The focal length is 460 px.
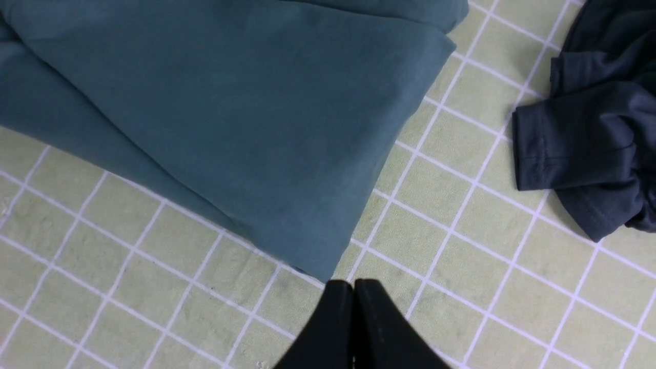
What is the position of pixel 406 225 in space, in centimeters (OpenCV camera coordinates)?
(4.9, 2.3, 33.4)

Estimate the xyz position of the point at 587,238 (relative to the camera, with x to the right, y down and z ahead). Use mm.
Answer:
(177, 32, 332)

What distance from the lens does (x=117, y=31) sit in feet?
1.069

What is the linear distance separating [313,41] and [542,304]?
239 mm

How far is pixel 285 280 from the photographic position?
32.9 cm

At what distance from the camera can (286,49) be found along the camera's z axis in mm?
309

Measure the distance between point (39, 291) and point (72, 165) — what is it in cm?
9.3

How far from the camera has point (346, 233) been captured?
1.035 ft

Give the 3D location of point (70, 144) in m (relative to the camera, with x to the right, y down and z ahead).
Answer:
(-0.184, -0.033, 0.321)

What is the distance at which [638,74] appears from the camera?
0.994ft

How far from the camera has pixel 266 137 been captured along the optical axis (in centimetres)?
30.0

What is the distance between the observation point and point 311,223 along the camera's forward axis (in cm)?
30.3

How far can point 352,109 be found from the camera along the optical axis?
0.302 m

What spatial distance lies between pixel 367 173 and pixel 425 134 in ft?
0.202

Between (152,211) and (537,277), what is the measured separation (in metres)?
0.278

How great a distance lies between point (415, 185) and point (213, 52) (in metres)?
0.169

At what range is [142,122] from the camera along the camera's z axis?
30.1cm

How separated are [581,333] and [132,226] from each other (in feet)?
1.066

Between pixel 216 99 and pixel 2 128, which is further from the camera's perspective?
pixel 2 128
